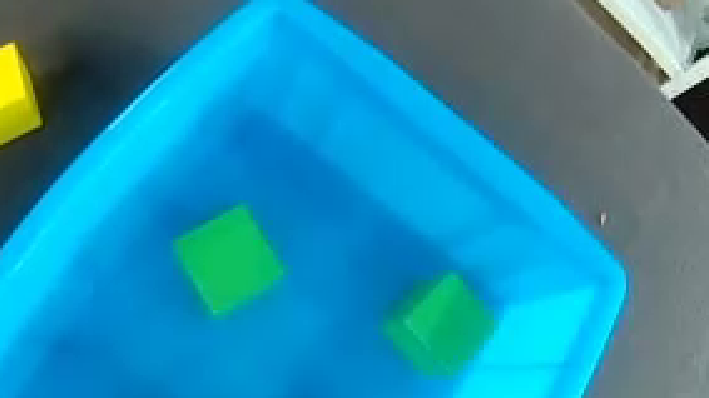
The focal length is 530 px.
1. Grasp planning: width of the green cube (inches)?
1.1
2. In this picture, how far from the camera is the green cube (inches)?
6.8
